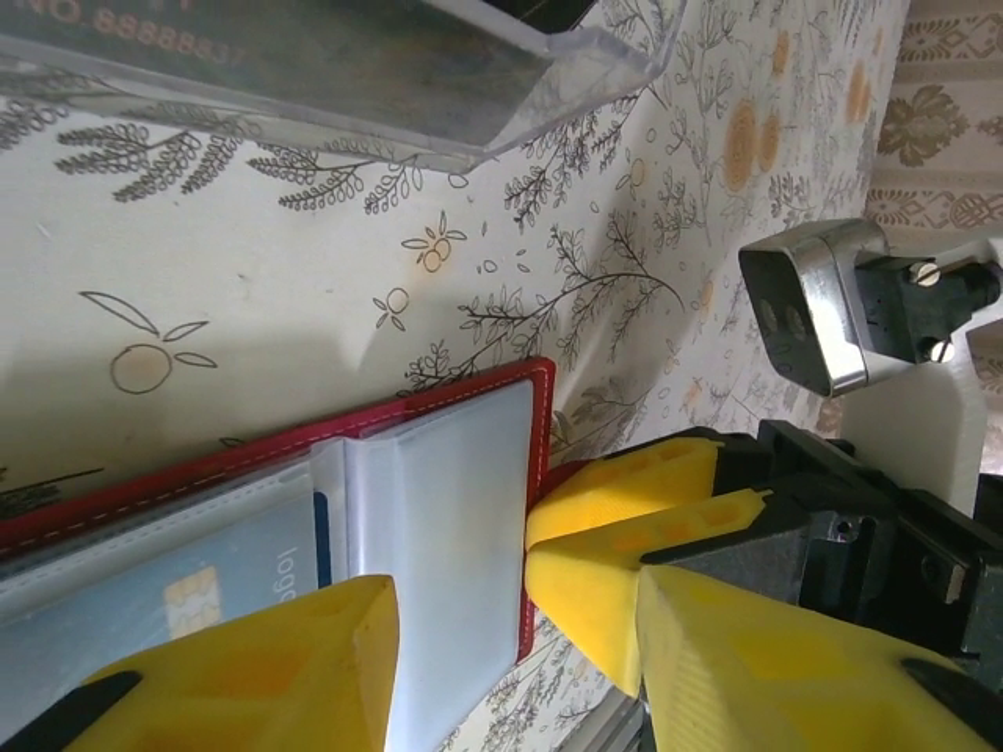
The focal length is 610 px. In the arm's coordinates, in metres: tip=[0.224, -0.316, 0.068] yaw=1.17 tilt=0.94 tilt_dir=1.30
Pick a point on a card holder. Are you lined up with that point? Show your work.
Card holder: at (394, 411)
Going straight down, the gripper lands at: (333, 510)
Gap right in the picture ≈ 0.021 m
Gap up in the picture ≈ 0.013 m
Picture right, in the arm's axes = (cos(yaw), sin(yaw)) = (cos(1.17), sin(1.17)) = (0.390, 0.921)
Picture up, in the arm's axes = (-sin(yaw), cos(yaw)) = (-0.921, 0.390)
Move = gap right × picture right + gap up × picture up = 0.021 × (0.390, 0.921) + 0.013 × (-0.921, 0.390) = (-0.004, 0.024) m
Target = tip + move = (0.224, -0.316) + (-0.004, 0.024) = (0.220, -0.292) m
Distance to move = √((-0.004)² + 0.024²) = 0.024 m
Lined up (within 0.02 m)? 0.024 ≥ 0.02, so no
